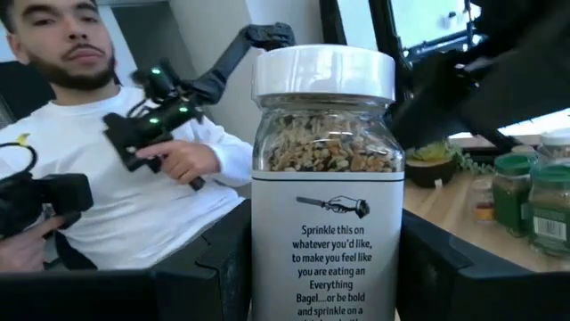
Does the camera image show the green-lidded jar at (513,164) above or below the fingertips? above
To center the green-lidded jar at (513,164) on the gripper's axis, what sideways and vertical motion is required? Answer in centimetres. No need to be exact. right 28, down 8
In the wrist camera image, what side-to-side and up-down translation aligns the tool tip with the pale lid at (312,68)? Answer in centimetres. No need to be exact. left 1, up 5
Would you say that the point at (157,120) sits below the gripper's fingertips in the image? no
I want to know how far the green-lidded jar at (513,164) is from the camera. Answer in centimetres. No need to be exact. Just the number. 38
